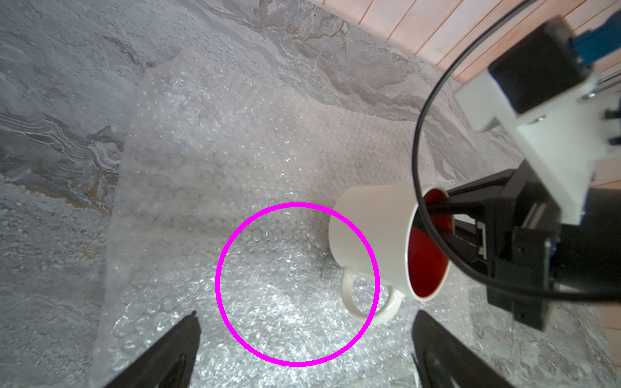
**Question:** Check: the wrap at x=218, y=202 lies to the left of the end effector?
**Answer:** Yes

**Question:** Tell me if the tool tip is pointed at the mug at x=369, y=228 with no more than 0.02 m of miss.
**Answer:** No

